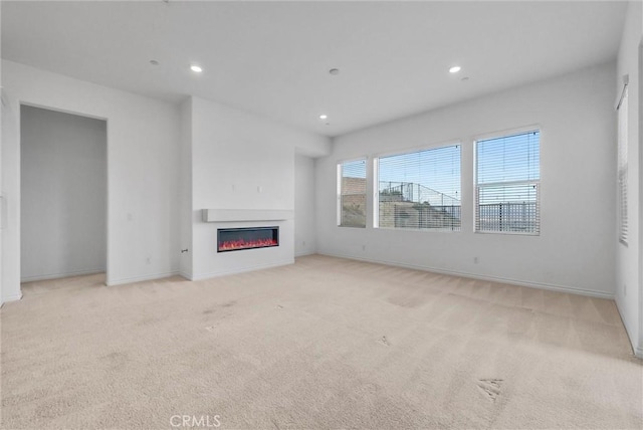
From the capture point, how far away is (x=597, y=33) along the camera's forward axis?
293 centimetres

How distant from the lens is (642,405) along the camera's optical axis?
5.27ft

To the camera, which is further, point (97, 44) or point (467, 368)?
point (97, 44)

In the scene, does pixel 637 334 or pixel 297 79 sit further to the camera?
pixel 297 79

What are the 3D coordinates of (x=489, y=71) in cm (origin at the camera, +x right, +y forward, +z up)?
(227, 369, 193)

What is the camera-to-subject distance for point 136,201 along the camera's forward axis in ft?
14.8

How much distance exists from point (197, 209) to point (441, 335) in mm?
4032

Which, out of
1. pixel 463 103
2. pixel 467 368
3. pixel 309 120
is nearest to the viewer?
pixel 467 368

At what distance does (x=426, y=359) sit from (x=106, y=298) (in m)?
3.90

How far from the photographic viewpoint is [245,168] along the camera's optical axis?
17.4 feet

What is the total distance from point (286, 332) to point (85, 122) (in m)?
5.37

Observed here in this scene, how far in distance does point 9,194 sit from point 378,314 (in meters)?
4.85

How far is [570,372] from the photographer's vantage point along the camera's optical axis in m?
1.94

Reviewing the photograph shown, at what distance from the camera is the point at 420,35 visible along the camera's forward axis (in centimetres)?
294

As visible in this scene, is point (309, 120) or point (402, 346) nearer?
point (402, 346)

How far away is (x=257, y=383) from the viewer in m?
1.82

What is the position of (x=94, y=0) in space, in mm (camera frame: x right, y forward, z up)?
(-2039, 2461, 1930)

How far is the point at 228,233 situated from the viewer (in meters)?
5.09

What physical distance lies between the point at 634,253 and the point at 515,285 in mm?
2031

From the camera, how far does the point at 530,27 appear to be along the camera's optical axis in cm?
281

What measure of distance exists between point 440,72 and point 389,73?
27.1 inches

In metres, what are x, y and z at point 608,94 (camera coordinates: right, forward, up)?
(3.69, 3.52, 1.54)

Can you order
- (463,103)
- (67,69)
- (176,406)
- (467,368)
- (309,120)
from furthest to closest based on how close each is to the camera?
(309,120) > (463,103) > (67,69) > (467,368) > (176,406)
